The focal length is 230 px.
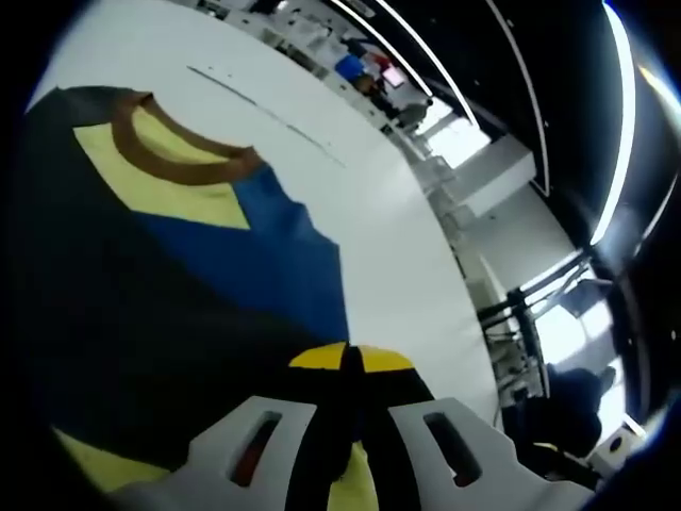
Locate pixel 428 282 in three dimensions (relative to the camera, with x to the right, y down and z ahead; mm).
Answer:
(124, 51, 338)

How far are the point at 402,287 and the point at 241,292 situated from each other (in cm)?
19.5

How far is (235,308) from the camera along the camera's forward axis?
0.340 ft

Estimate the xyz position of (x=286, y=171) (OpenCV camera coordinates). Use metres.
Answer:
(-0.062, -0.077, 0.209)

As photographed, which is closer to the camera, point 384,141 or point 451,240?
point 384,141

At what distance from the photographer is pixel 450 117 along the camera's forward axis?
603.7cm

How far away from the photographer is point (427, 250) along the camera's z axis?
0.424 metres

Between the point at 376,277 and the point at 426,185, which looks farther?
the point at 426,185

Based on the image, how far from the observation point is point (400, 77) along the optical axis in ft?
12.532

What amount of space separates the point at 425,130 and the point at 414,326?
7991 mm

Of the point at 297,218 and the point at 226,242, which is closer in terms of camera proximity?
the point at 226,242

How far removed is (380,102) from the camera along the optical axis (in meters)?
2.024

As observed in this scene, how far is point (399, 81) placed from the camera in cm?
389.9

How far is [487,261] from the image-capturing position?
4066 mm

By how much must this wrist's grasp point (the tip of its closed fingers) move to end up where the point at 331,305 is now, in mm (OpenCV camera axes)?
(-10, -11, 35)

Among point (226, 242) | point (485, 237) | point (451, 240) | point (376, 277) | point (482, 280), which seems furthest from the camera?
point (485, 237)

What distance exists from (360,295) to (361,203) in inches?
5.82

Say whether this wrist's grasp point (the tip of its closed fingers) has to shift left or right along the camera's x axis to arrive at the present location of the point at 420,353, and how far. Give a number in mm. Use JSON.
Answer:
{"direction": "right", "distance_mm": 79}

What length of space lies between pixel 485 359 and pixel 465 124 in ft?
24.125

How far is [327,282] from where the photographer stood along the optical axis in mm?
168

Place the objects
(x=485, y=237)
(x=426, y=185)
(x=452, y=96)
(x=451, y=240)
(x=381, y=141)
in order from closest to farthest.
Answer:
(x=381, y=141) → (x=426, y=185) → (x=451, y=240) → (x=485, y=237) → (x=452, y=96)

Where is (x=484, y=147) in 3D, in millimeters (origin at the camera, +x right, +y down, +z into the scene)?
(3661, -2779, 4874)

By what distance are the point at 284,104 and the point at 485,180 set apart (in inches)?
162.85

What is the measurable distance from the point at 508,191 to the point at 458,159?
93.41 inches

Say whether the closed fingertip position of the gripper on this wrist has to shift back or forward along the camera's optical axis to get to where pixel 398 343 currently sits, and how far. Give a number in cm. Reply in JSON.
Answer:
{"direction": "forward", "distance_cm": 7.3}

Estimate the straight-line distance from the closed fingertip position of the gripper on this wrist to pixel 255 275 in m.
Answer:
0.064

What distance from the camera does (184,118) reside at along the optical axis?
13.3cm
